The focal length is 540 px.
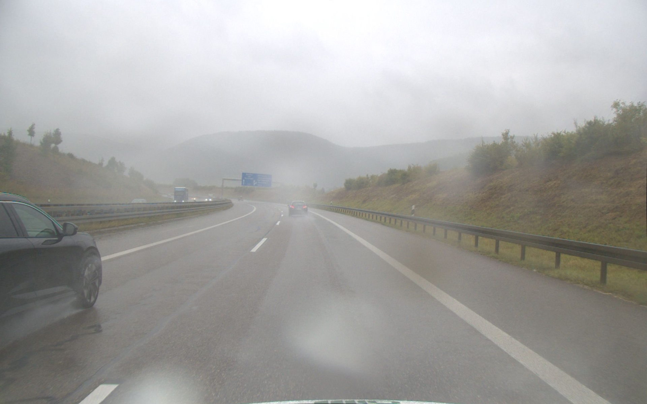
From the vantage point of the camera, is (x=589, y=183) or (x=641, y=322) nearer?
(x=641, y=322)

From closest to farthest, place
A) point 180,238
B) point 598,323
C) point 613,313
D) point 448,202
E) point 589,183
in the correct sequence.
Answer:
point 598,323
point 613,313
point 180,238
point 589,183
point 448,202

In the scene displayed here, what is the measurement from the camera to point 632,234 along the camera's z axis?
54.8ft

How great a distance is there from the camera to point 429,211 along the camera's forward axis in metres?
41.2

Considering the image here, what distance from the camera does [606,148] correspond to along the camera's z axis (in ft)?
88.1

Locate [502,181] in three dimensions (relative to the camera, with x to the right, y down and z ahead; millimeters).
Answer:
(11273, -1064, 35279)

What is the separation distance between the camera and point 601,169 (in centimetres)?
2488

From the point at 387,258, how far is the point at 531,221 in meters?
12.2

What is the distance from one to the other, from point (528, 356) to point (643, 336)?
1833 mm

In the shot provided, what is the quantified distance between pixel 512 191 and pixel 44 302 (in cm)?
2962

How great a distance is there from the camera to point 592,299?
8.60 m

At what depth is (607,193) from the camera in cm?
2137

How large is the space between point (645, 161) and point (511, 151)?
64.4 feet

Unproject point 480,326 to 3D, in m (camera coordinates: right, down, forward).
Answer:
(1.89, 1.51, 6.76)

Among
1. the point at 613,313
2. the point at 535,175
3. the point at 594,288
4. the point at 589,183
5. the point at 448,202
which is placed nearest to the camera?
the point at 613,313

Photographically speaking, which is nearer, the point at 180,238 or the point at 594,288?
the point at 594,288

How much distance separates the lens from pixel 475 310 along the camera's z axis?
304 inches

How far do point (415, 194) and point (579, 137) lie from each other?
26.3 meters

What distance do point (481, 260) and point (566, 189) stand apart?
13.1 m

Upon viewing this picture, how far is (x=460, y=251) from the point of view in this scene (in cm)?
1687

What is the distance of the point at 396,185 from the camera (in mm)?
72958

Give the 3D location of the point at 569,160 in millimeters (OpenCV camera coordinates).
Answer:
(13360, -2030, 30189)

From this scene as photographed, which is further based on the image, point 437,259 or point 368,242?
point 368,242
